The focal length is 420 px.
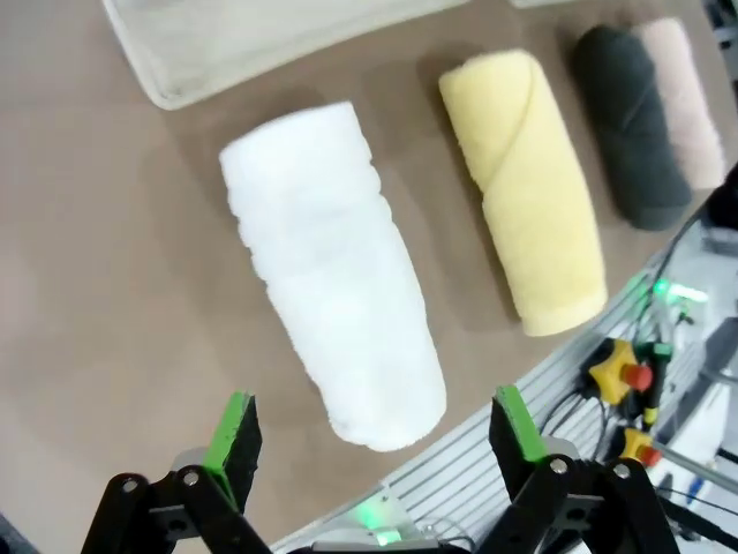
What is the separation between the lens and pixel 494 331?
34.5cm

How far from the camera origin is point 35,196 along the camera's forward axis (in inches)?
8.18

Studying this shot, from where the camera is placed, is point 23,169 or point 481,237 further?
point 481,237

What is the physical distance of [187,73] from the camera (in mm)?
195

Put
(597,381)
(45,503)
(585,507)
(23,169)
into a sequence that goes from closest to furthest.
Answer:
(585,507) → (23,169) → (45,503) → (597,381)

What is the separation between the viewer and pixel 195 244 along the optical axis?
253 mm

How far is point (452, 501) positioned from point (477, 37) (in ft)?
1.897

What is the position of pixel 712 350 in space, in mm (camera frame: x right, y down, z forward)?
(896, 173, 816)

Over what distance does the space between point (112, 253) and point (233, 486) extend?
7.74 inches

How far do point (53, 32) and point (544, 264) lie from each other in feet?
1.290

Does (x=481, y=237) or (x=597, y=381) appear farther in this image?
(x=597, y=381)

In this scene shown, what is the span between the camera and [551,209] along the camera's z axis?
0.268 meters

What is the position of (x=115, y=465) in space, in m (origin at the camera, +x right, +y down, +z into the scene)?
(-0.185, 0.133, 0.247)

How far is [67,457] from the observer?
23.2cm

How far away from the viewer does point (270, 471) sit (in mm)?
291

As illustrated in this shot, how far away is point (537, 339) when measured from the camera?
0.366 meters

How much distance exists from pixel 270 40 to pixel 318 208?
104 mm

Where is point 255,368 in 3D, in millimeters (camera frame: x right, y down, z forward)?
(-78, 58, 277)

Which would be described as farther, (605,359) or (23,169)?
(605,359)

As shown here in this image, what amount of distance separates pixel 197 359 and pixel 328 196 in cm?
14.4

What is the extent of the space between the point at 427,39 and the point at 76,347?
1.125 feet

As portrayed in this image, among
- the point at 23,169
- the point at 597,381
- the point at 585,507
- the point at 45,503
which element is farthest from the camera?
the point at 597,381

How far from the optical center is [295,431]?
0.963ft
